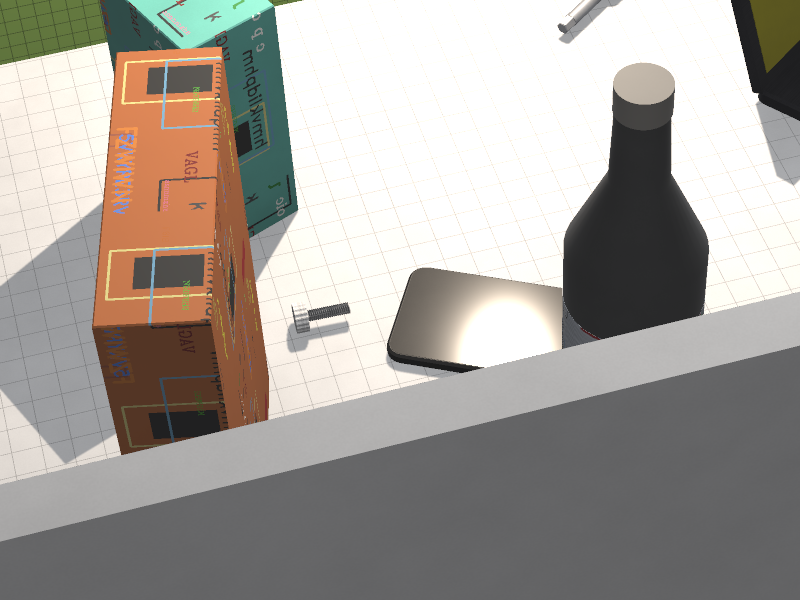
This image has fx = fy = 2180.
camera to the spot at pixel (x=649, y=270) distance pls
Somewhere near 111.0cm.
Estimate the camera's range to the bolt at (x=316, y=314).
The depth is 135.3cm.
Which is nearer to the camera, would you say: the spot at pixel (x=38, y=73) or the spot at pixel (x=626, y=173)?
The spot at pixel (x=626, y=173) is closer to the camera.
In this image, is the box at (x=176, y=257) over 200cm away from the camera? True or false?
False
